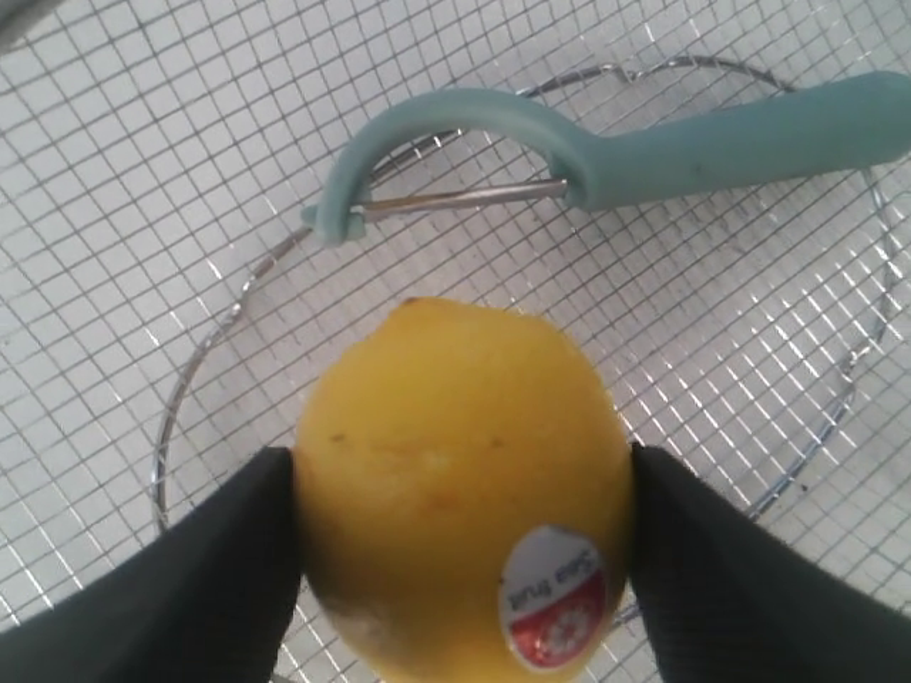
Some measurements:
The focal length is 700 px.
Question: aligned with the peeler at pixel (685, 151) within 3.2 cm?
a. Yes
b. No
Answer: b. No

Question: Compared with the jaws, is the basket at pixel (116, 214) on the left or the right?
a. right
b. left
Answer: b. left

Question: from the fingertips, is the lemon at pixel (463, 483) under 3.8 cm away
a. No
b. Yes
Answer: b. Yes

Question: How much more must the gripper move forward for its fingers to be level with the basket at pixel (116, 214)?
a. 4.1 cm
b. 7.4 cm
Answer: a. 4.1 cm

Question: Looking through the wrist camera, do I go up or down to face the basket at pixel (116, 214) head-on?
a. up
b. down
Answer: a. up

